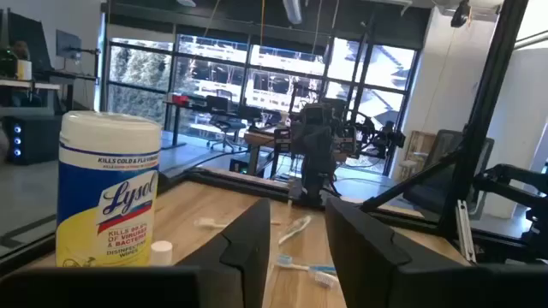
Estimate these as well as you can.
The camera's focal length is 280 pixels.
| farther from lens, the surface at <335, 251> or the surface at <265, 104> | The surface at <265, 104>. |
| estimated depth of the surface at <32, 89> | 3.20 m. |
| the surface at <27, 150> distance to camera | 2.94 m. |
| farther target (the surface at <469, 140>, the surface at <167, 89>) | The surface at <167, 89>. |
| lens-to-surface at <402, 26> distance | 4.18 m. |
